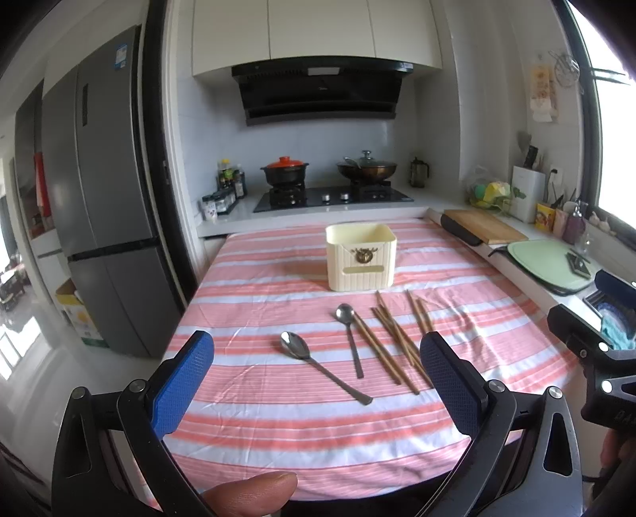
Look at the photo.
### From the camera's point of view, is the cream utensil box at column 361, row 257 more than 410 millimeters away?
Options: Yes | No
Yes

### Find the depth of the spot at column 236, row 69.
Options: 3601 millimeters | 1719 millimeters | 820 millimeters | 7544 millimeters
820 millimeters

### Depth to the spot at column 390, row 192, please.
Options: 597 millimeters | 842 millimeters | 424 millimeters | 1187 millimeters
1187 millimeters

### Depth estimate for the spot at column 125, row 320, please.
Options: 1581 millimeters | 1093 millimeters | 2287 millimeters | 755 millimeters
1093 millimeters

### Is the separation between the spot at column 247, row 124 and the camera under 700 millimeters?
Options: No | Yes
No

### Depth reading at the spot at column 318, row 101?
Options: 1119 millimeters | 1701 millimeters
1119 millimeters

### What is the depth value of the spot at column 498, row 317?
Options: 265 millimeters | 164 millimeters | 101 millimeters | 429 millimeters
429 millimeters

